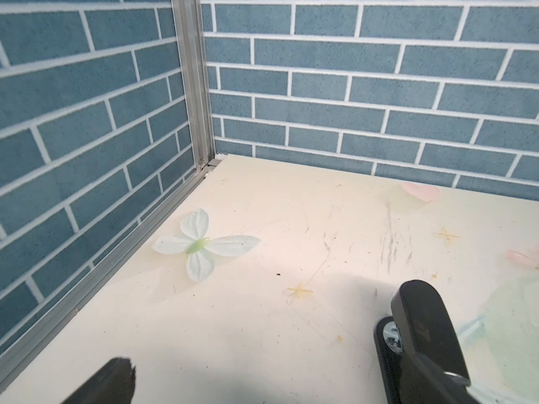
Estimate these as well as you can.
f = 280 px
**Question:** Is the black stapler at <424, 371> left or right of the gripper, and by how much? In mm, please. Answer in JSON. Count right as positive.
**Answer:** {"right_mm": 44}

**Question:** Report the depth value at the black stapler at <424, 371>. In mm, please. Answer in JSON.
**Answer:** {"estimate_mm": 79}

